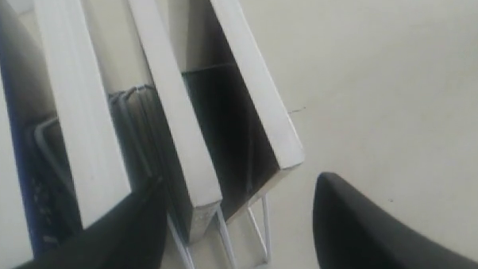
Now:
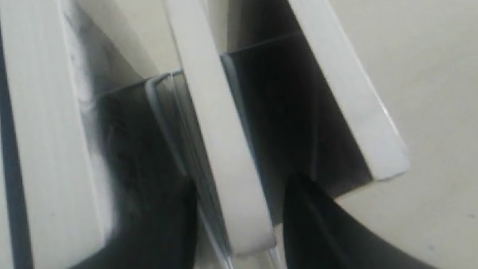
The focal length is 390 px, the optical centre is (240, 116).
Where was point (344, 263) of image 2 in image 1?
on the gripper
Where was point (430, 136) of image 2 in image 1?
[358, 140]
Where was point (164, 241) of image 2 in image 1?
on the gripper
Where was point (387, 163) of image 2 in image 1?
[289, 157]
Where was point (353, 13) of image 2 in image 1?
[294, 35]
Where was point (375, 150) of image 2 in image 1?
[281, 148]
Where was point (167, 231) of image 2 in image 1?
on the gripper
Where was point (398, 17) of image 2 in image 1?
[331, 38]
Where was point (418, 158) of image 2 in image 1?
[348, 159]
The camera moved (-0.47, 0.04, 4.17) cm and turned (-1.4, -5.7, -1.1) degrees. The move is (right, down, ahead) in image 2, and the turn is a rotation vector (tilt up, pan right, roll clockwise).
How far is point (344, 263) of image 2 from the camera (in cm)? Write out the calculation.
Same point in image 1: it moves with the camera, so can't triangulate
Depth ≈ 6.9 cm
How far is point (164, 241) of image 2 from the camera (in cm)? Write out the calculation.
Same point in image 1: it moves with the camera, so can't triangulate
Depth ≈ 7.9 cm
